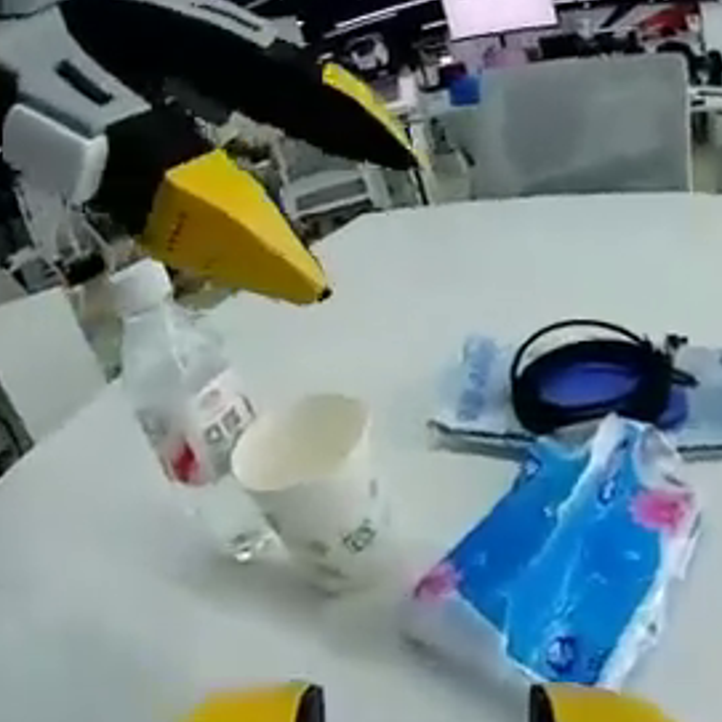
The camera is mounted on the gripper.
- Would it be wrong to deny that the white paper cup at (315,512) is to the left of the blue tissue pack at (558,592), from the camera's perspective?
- Yes.
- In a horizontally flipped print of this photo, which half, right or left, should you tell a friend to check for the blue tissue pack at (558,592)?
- Left.
